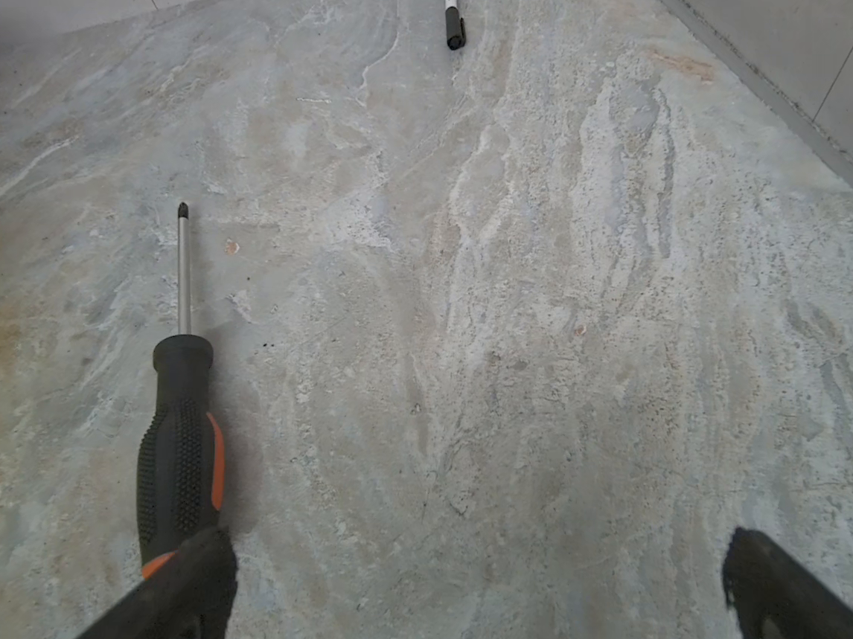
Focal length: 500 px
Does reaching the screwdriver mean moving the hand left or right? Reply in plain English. Pretty sure it's left.
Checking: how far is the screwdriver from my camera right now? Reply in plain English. The camera is 0.19 m from the screwdriver.
